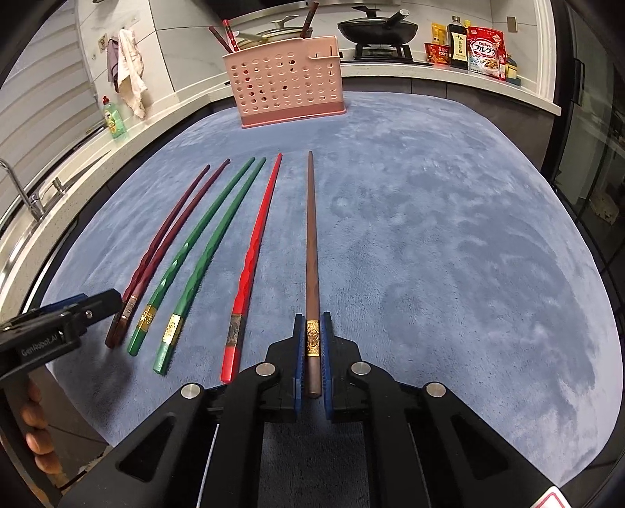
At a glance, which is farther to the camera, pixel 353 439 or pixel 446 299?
pixel 446 299

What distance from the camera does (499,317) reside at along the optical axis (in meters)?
0.108

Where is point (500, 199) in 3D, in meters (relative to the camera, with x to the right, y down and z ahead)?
(0.173, -0.059, 0.169)

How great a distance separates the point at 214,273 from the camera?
0.521 ft

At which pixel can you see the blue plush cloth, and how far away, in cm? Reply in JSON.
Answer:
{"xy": [449, 242], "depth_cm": 14.7}

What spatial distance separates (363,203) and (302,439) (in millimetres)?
164

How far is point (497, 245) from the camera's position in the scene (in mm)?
139

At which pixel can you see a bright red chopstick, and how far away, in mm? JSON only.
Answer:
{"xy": [254, 257], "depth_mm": 158}

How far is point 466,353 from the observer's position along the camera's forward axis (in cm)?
10.1

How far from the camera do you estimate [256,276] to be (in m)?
0.152

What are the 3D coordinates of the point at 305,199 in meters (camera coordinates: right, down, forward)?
(-0.007, -0.052, 0.196)

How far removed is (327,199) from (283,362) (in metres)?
0.143

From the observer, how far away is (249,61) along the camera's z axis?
10.55 inches

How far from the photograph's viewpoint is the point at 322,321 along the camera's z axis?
12.0 centimetres

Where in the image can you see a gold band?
[313,338]

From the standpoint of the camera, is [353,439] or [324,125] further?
[324,125]

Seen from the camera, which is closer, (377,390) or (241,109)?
(377,390)

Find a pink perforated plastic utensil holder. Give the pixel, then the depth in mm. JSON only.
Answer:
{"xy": [288, 84], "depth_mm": 303}

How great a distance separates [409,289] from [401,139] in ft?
0.701

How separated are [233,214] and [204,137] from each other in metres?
0.302

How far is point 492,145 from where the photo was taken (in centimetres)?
23.8
